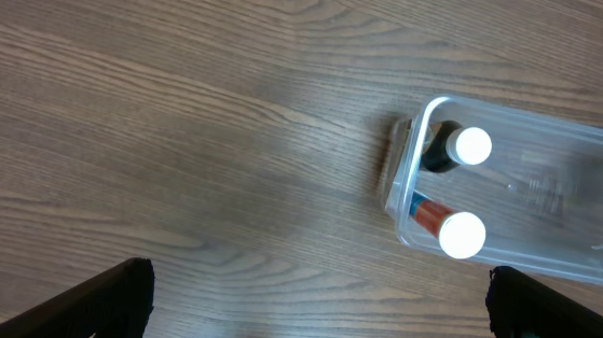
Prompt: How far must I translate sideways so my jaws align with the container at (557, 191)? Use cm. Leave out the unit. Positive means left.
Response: -27.6

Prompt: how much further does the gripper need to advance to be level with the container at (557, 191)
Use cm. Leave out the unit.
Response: 27.4

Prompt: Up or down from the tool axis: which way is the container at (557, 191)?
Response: down

